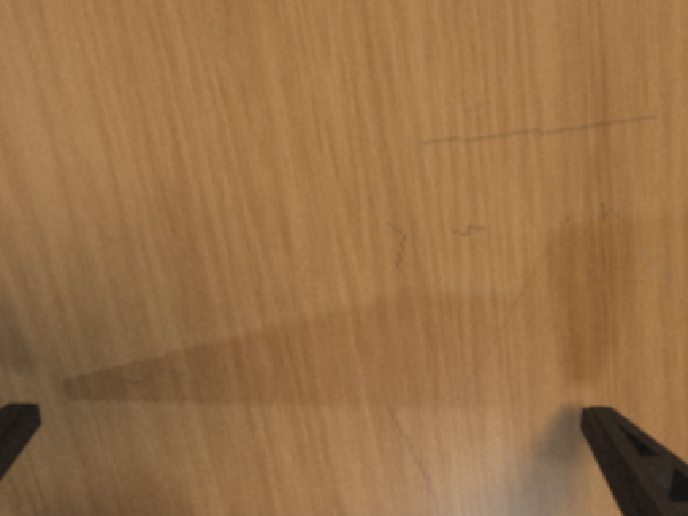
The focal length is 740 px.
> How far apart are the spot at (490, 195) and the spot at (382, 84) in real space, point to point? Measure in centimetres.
3.0 centimeters
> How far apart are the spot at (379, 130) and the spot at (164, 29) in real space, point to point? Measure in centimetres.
4.3 centimeters
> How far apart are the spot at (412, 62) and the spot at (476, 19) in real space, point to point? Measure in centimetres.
1.4 centimeters
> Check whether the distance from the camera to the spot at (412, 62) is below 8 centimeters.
No
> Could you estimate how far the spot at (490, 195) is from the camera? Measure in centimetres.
14.3 centimeters
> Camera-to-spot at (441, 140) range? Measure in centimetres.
14.0 centimeters
